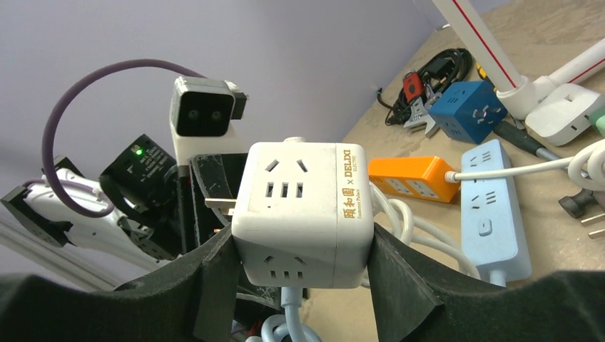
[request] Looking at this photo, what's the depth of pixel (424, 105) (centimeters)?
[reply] 55.9 cm.
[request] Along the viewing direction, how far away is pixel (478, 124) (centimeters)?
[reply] 39.0 cm or so.
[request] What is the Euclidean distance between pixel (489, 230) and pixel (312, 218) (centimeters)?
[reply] Somewhere around 22.0 cm.
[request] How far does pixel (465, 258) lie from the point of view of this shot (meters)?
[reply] Looks like 0.238 m.
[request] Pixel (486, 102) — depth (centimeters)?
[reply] Estimated at 38.3 cm.
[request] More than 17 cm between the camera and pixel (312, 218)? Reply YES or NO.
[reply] NO
